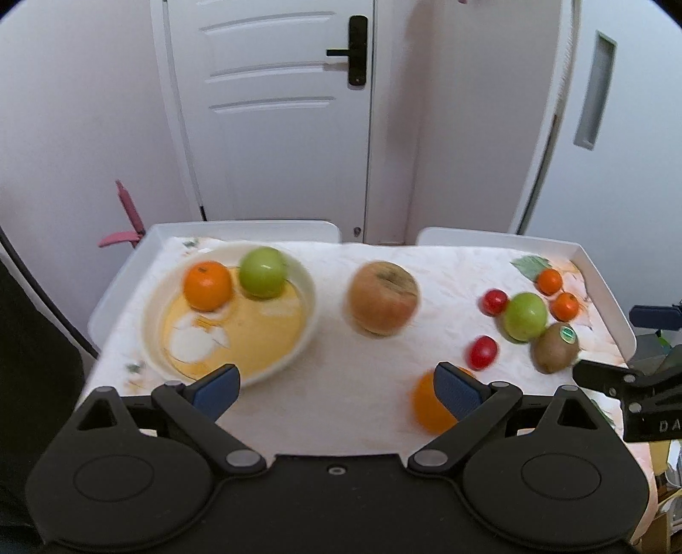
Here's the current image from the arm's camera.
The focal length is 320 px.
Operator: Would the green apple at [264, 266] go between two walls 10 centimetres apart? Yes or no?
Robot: Yes.
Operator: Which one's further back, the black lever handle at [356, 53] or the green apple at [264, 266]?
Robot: The black lever handle is deeper.
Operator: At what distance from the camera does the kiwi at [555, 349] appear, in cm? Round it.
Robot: Its depth is about 27 centimetres.
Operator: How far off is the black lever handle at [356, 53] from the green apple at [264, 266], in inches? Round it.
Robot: Just about 38 inches.
